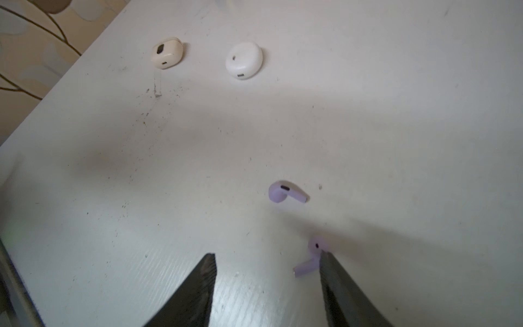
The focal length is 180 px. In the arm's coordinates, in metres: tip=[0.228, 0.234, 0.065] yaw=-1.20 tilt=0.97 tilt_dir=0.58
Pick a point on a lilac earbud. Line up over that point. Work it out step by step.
Lilac earbud: at (318, 245)
Spot straight below the gripper: (287, 263)
Error right in the image ≈ 0.025 m
Error up in the image ≈ 0.012 m
Image right, in the arm's axes = (cos(yaw), sin(yaw)) = (cos(-1.20), sin(-1.20)) = (0.362, -0.932)
Image up, in the arm's axes = (-sin(yaw), cos(yaw)) = (0.932, 0.362)
Move = error right × image right + error up × image up = 0.025 × (0.362, -0.932) + 0.012 × (0.932, 0.362) = (0.020, -0.019) m
New position = tip + move = (0.228, 0.234) + (0.020, -0.019) = (0.248, 0.215) m
Distance to move = √(0.020² + (-0.019)²) = 0.028 m
Lined up before moving (within 0.02 m)? 0.028 ≥ 0.02, so no
